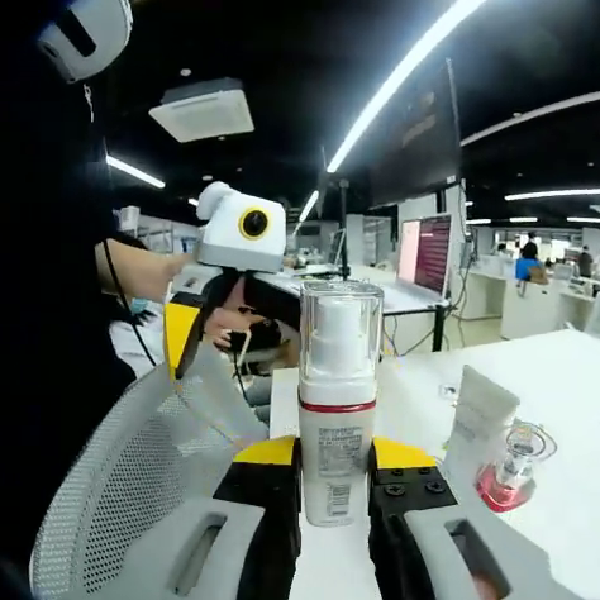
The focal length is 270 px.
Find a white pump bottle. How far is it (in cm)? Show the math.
Position in the image: (336, 424)
Edges: (298, 403), (374, 405)
Apparent size = √((374 − 298)² + (405 − 403)²) = 76 px
True size ≈ 2.8 cm
Depth = focal length × true size ÷ apparent size = 270 × 2.8 ÷ 76 = 9.9 cm
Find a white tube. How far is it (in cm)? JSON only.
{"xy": [477, 414], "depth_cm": 16.6}
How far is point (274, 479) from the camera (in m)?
0.072
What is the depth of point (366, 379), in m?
0.093
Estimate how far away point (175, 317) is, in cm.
13.9
